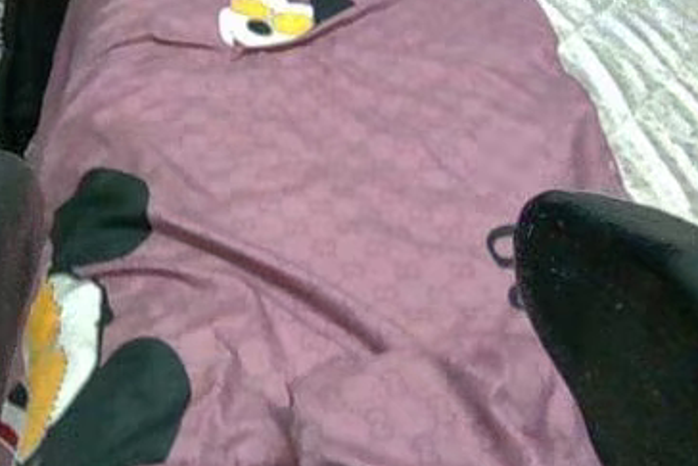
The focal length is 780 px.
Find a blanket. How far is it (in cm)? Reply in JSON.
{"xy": [328, 200], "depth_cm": 54.8}
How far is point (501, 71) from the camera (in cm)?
67.4
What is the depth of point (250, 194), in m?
0.548
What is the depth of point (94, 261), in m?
0.513
